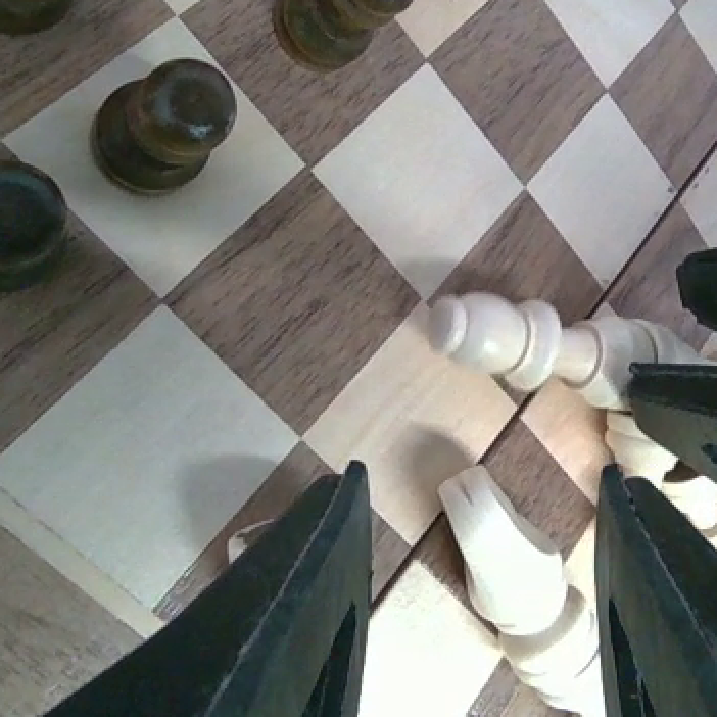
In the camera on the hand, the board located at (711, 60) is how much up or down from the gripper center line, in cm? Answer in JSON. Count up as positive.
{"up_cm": 2.9}
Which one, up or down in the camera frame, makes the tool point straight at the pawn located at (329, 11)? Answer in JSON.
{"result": "up"}
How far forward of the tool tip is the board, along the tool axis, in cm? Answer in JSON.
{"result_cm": 11.4}
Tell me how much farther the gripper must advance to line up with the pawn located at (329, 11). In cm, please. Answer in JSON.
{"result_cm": 4.8}
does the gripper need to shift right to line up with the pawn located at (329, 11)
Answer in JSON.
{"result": false}
